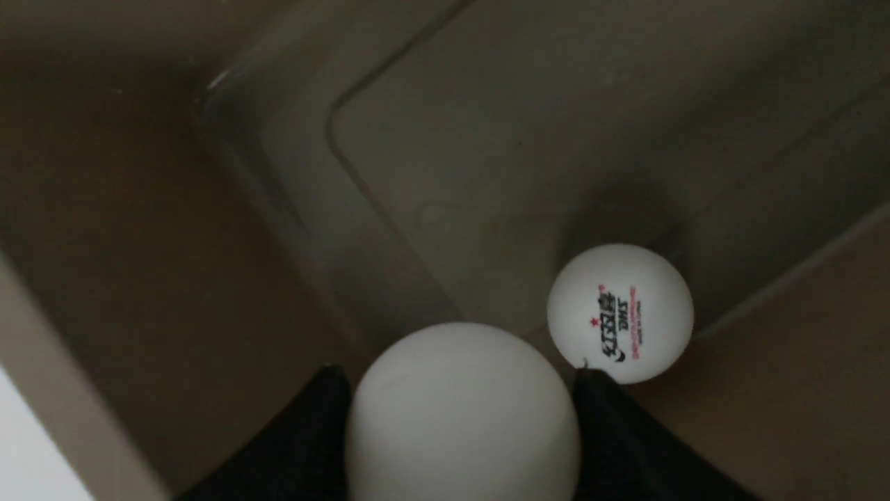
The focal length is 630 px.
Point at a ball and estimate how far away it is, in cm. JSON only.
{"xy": [462, 428], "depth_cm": 9.7}
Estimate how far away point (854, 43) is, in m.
0.201
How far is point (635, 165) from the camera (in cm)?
20.9
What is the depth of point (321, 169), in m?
0.220
